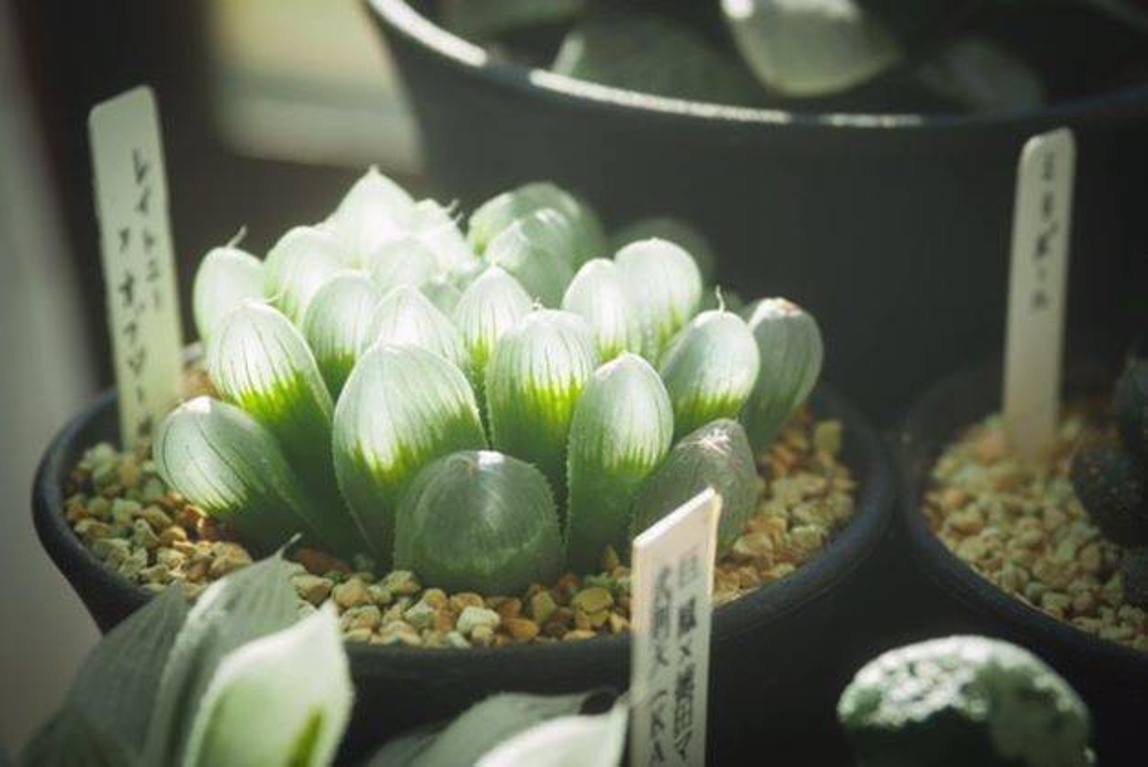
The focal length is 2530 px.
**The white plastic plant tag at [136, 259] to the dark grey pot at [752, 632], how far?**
Straight-line distance, the white plastic plant tag at [136, 259] to the dark grey pot at [752, 632]: 3.6 in.

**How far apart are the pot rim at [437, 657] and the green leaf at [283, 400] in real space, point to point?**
The segment joining the pot rim at [437, 657] and the green leaf at [283, 400] has a length of 1.6 in.

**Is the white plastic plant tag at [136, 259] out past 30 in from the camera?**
no

